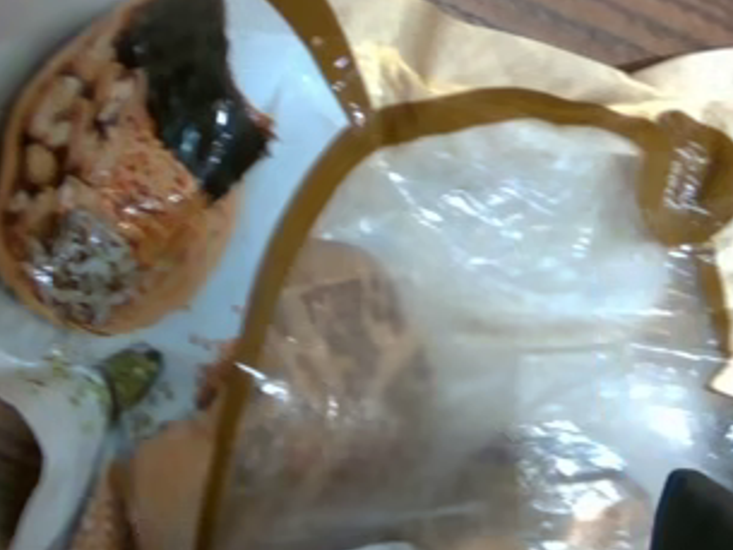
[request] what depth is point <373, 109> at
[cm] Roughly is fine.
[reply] It's 12 cm away.
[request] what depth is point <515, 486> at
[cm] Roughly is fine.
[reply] It's 14 cm away.
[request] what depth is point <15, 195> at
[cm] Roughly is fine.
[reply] It's 10 cm away.
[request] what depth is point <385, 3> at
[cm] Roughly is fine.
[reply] It's 12 cm away.
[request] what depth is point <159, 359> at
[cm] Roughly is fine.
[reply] It's 11 cm away.
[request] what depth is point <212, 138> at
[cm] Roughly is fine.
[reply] It's 10 cm away.
